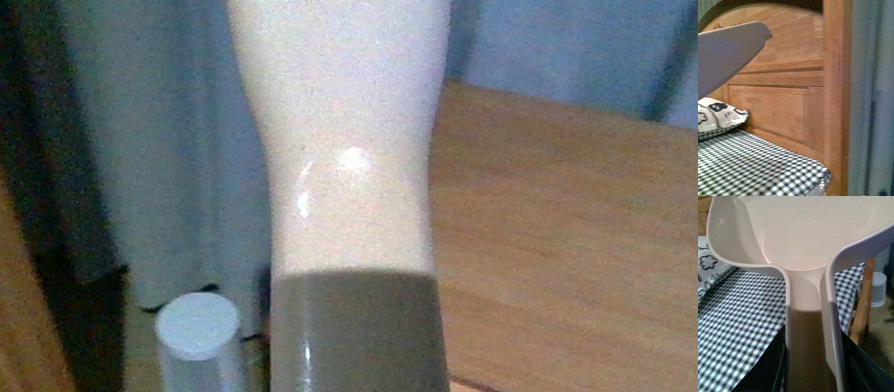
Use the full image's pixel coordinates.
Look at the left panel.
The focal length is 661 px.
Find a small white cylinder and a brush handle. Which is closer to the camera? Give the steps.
Small white cylinder: at (205, 363), depth ≈ 62.9 cm
Brush handle: at (343, 200), depth ≈ 8.7 cm
Comparison: 8.7 < 62.9
Answer: brush handle
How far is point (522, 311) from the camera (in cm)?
43.9
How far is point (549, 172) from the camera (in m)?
0.566
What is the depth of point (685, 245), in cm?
48.7
